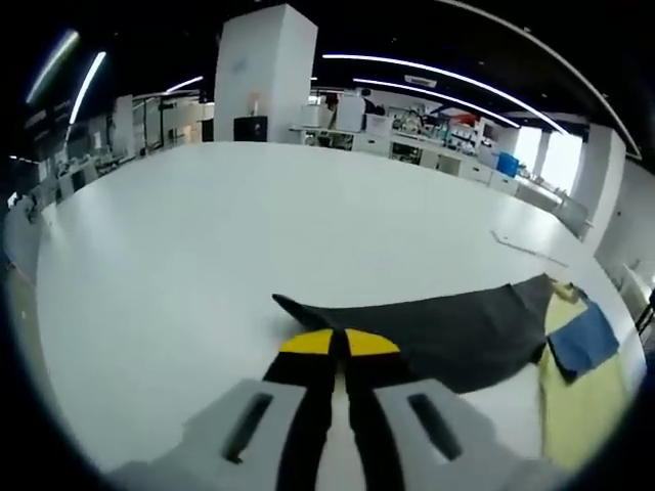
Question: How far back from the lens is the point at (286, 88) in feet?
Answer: about 6.7 ft

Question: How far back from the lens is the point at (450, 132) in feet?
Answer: about 15.8 ft

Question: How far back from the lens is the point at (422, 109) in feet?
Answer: about 17.3 ft

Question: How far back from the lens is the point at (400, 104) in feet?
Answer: about 17.8 ft

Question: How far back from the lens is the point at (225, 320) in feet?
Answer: about 0.6 ft

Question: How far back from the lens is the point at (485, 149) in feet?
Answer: about 7.2 ft

